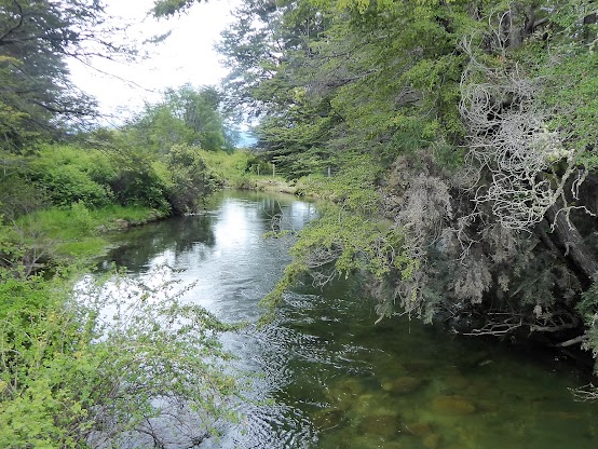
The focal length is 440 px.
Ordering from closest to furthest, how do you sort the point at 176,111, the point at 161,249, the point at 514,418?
the point at 514,418
the point at 161,249
the point at 176,111

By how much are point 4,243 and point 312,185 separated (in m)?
4.98

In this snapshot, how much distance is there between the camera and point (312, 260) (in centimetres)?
717

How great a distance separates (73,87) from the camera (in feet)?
32.9

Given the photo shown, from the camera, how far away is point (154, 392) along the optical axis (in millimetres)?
4434

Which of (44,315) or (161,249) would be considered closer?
(44,315)

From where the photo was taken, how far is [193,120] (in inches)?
1717

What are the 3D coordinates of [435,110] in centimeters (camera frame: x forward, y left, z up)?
(693, -224, 187)

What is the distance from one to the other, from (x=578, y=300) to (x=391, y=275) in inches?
118

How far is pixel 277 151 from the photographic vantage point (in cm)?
1508

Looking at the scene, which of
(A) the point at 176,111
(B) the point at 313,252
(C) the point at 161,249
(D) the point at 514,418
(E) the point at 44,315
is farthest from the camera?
(A) the point at 176,111

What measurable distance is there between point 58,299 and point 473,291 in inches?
212

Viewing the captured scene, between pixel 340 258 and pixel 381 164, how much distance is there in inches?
78.6

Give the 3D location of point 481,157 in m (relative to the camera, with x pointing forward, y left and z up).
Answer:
(6.10, -2.63, 0.98)

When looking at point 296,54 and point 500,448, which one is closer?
point 500,448

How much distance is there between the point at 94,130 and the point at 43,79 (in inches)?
61.7

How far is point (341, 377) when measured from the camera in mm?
6934

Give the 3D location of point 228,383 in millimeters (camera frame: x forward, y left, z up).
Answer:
(4257, 663, -1498)

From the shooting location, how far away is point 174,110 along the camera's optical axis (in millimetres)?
40385

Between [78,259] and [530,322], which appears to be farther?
[530,322]

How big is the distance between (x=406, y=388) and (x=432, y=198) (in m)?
2.88

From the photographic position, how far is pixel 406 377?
691 centimetres

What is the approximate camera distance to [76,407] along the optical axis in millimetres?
3501
